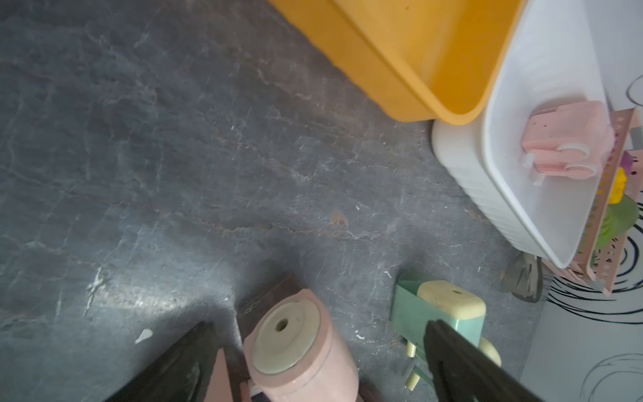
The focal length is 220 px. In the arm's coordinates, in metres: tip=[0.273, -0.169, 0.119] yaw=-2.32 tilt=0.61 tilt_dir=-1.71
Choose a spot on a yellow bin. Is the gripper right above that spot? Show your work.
Yellow bin: at (420, 52)
Going straight down, the gripper lands at: (254, 251)
Offset right in the picture ≈ 0.186 m
Offset up in the picture ≈ 0.182 m
Picture right, in the arm's axes = (cos(yaw), sin(yaw)) = (cos(-2.32), sin(-2.32)) = (-0.681, -0.732)
Picture up, in the arm's axes = (-sin(yaw), cos(yaw)) = (0.732, -0.681)
Move = offset right × picture right + offset up × picture up = 0.186 × (-0.681, -0.732) + 0.182 × (0.732, -0.681) = (0.007, -0.260) m
Goal = tip + move = (0.273, -0.169) + (0.007, -0.260) = (0.280, -0.429) m
Distance to move = √(0.007² + (-0.260)²) = 0.260 m
Lined up (within 0.02 m)? 0.260 ≥ 0.02, so no
